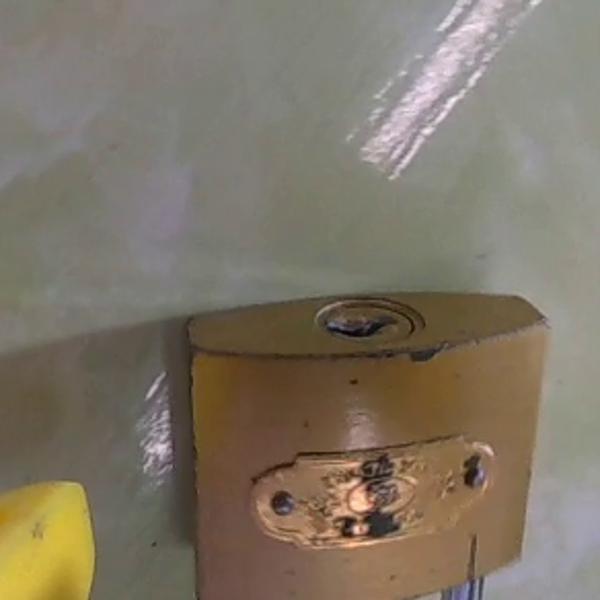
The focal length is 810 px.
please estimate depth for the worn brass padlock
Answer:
3.9 inches from the camera.
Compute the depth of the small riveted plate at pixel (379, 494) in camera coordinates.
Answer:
Around 4.0 inches.
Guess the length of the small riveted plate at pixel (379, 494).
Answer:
I'd say 1.2 inches.
